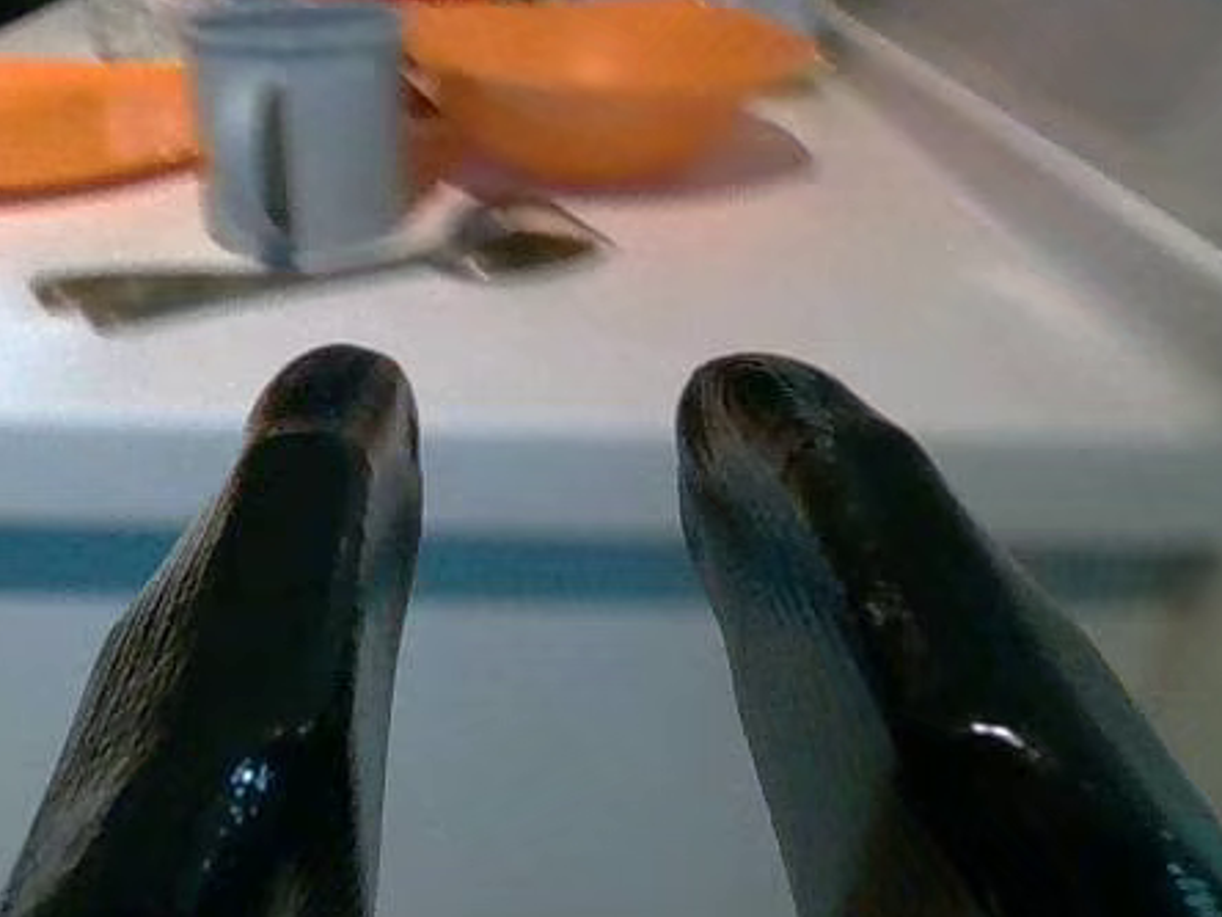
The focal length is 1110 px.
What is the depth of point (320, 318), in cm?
34.7
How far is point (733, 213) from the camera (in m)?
0.428
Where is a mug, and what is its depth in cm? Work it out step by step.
Pixel: (293, 81)
Edges: (206, 139), (401, 132)
Apparent size = sqrt((401 - 206)**2 + (139 - 132)**2) = 195 px
Physical size ~ 6.7 cm
Distance = focal length * physical size / apparent size = 1110 * 6.7 / 195 = 38.1 cm
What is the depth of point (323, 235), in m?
0.384
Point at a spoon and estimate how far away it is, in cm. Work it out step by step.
Pixel: (496, 240)
Edges: (57, 312), (590, 226)
Apparent size = sqrt((590 - 57)**2 + (312 - 226)**2) = 540 px
Physical size ~ 18.9 cm
Distance = focal length * physical size / apparent size = 1110 * 18.9 / 540 = 38.9 cm
